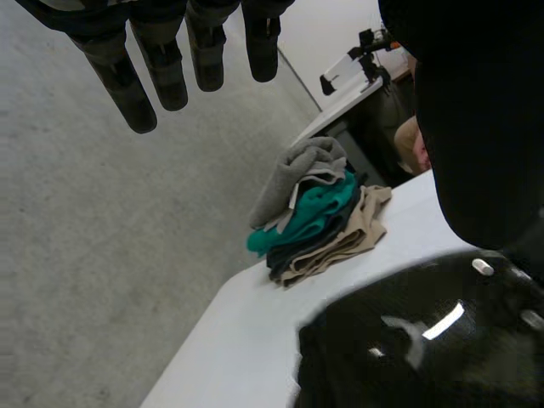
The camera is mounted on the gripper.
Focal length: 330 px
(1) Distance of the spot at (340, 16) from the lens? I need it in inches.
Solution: 89.2
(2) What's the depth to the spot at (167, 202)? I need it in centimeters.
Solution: 96.7
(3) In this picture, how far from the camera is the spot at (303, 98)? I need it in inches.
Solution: 98.6
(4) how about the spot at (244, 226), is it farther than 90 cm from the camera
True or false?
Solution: True.
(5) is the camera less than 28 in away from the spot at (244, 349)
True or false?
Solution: True.
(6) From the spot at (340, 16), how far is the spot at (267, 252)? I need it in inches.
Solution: 85.1
